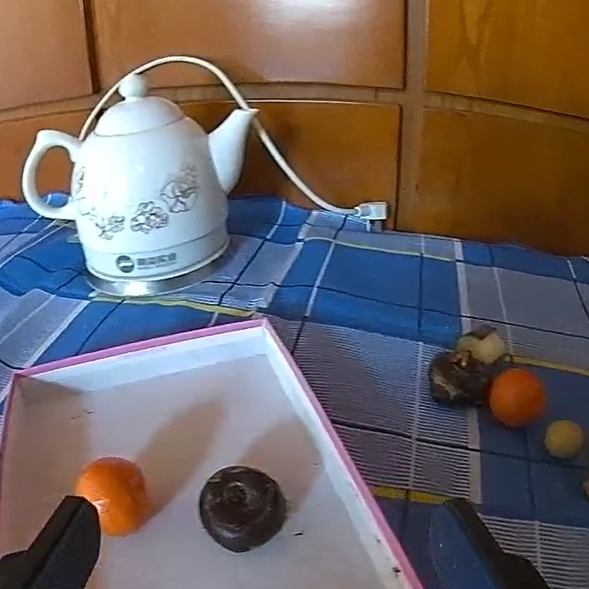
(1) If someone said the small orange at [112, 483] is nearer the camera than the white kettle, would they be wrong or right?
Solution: right
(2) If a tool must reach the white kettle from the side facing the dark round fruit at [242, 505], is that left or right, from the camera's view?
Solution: right
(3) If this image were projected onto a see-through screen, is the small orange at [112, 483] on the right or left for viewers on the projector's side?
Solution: left
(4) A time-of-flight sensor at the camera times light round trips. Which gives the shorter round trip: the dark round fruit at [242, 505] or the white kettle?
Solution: the dark round fruit
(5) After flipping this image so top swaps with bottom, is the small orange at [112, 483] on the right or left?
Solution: left
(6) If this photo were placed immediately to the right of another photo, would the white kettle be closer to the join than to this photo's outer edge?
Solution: yes
